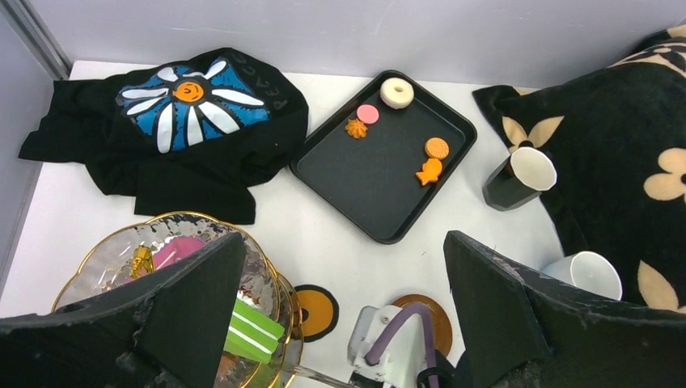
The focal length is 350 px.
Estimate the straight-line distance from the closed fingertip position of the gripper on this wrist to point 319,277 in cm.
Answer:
41.0

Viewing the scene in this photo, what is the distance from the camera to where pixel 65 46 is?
1.970ft

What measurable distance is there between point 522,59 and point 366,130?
383mm

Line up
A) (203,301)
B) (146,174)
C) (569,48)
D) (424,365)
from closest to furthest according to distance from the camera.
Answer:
1. (203,301)
2. (424,365)
3. (146,174)
4. (569,48)

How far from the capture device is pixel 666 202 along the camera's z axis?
525 mm

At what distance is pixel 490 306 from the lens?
10.1cm

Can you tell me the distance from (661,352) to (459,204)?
621mm

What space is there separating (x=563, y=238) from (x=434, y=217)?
254 mm

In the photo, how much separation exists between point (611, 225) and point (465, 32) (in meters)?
0.431

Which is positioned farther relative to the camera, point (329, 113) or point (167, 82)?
point (329, 113)

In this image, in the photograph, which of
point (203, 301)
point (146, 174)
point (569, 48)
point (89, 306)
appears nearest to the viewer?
point (89, 306)

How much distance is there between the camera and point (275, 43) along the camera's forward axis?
64.3 cm

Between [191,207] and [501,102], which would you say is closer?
[191,207]

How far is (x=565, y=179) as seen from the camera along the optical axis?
640mm

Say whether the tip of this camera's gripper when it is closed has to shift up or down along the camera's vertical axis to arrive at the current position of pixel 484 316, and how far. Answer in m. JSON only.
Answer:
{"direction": "down", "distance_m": 0.018}

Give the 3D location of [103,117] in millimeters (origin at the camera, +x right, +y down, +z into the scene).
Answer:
(-375, -119, 531)

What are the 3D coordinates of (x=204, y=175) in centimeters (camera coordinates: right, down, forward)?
(-22.5, -3.0, 54.5)

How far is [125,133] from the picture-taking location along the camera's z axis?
1.628 ft

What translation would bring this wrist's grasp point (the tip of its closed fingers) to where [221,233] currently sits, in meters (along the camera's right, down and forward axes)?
(-0.107, 0.014, 0.149)

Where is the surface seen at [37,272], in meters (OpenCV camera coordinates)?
(-0.422, 0.105, 0.469)

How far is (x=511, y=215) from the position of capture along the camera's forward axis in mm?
661

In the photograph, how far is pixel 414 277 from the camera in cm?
57.1

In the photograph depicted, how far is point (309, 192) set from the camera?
601mm

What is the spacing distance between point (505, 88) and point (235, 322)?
2.445ft

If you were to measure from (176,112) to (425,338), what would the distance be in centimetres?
46.6

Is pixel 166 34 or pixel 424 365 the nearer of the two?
pixel 424 365

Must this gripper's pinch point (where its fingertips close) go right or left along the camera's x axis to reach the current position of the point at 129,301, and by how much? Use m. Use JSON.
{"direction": "left", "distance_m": 0.047}
